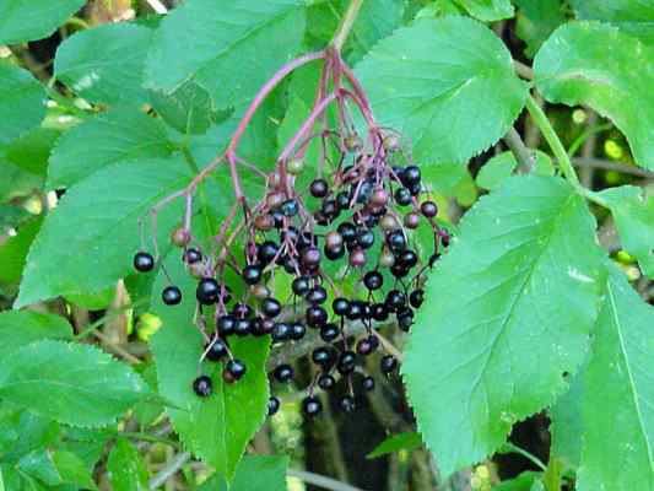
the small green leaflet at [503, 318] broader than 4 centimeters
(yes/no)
yes
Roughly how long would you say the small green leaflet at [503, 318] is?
9.6 centimeters
